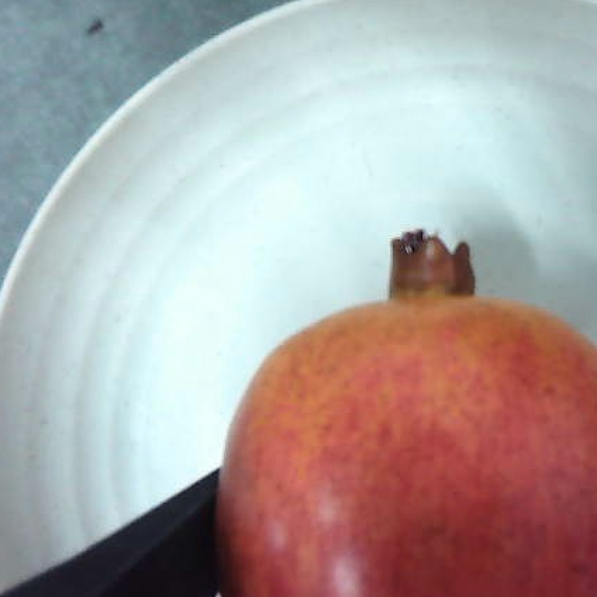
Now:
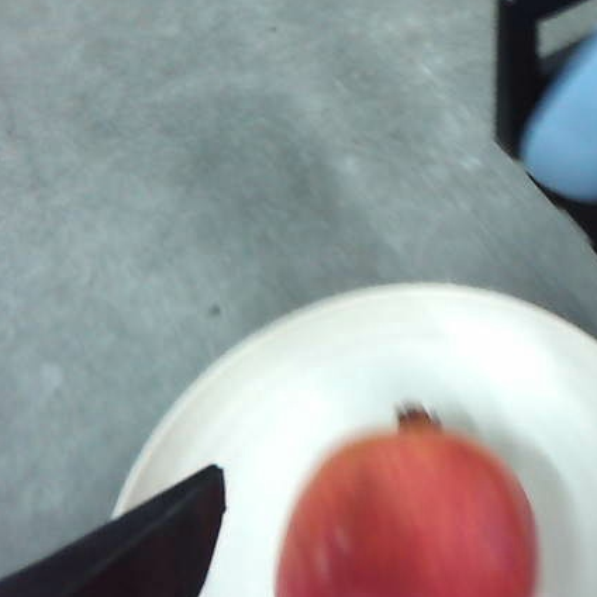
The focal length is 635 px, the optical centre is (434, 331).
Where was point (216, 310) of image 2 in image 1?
[96, 26]
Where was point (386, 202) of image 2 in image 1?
out of view
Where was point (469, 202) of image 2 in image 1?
out of view
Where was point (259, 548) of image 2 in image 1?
[212, 406]
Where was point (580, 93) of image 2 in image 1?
out of view
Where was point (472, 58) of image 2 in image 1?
out of view
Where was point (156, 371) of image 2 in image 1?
[19, 134]
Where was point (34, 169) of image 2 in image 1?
out of view
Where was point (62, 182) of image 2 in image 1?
out of view
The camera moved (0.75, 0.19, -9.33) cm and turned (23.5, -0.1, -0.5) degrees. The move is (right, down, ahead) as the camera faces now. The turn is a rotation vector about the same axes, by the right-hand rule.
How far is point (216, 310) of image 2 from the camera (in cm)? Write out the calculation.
Match in image 1: (96, 26)
Lens distortion: small
Corrected for the turn = (96, 26) rotated by (-23.5, 0.1, 0.5) degrees = (132, 305)
Shift in x = 132 − 216 = -84 px
Pixels from centre = 132 − 434 = -302 px
Depth = (focal length × move right − pixels from centre × move ahead) / shift = (635 × 0.75 − (-302) × (-9.33)) / (-84) = (476.25 − 2817.66) / (-84) = -2341.41 / (-84) = 27.9 cm
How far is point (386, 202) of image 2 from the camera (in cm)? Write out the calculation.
Match in image 1: out of view, so can't triangulate
Estimated depth ≈ 29.6 cm
